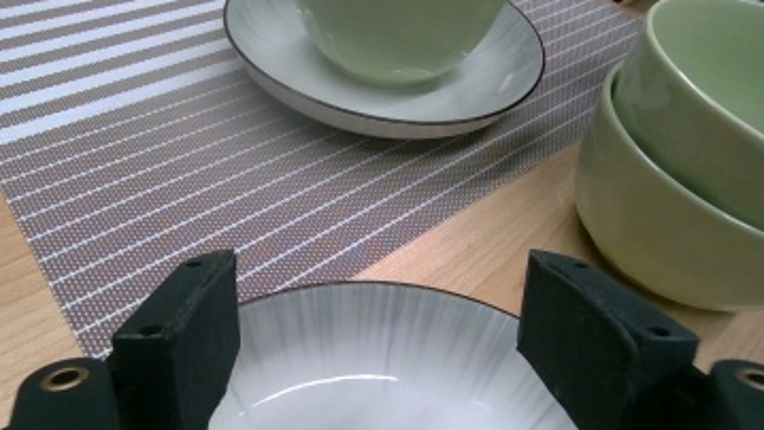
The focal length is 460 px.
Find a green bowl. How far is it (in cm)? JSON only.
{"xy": [703, 260], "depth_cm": 15.8}
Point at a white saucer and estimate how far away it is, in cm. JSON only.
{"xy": [447, 107], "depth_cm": 25.8}
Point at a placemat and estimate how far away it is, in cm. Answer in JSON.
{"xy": [158, 167], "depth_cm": 21.8}
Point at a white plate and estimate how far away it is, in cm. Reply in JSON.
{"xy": [390, 411], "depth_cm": 15.1}
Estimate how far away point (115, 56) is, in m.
0.266
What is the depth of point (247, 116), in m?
0.246
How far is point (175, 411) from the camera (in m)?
0.069
